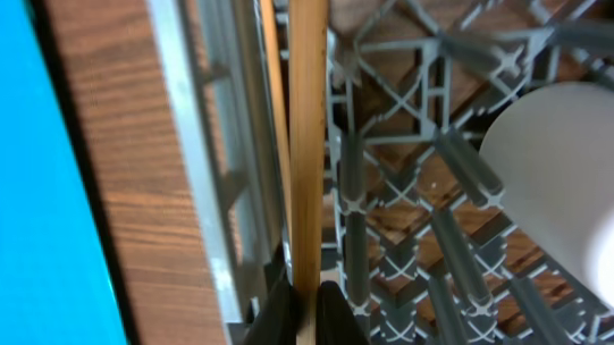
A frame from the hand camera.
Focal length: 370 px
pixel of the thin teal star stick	can't see any thin teal star stick
which nearer the point at (502, 131) or the point at (62, 212)	the point at (502, 131)
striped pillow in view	0
thin wooden stick pixel	(308, 124)
